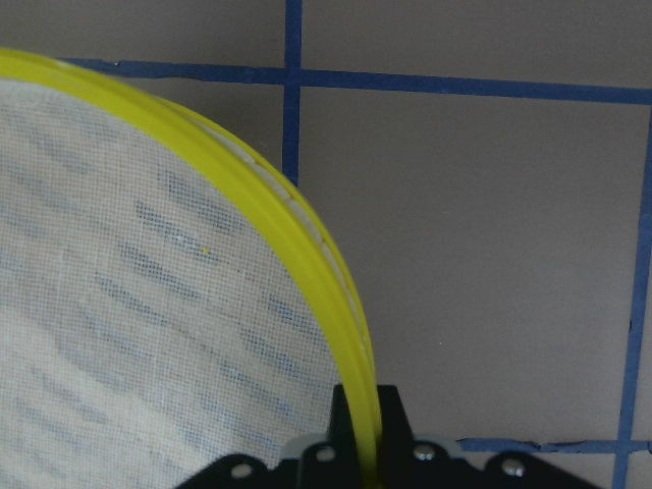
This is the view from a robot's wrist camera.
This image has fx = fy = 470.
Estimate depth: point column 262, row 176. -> 13.2 cm
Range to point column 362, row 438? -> 12.7 cm
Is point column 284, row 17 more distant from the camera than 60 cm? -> No
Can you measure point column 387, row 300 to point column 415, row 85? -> 13.8 cm
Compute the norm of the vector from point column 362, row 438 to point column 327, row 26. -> 24.5 cm
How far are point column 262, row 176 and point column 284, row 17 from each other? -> 19.5 cm
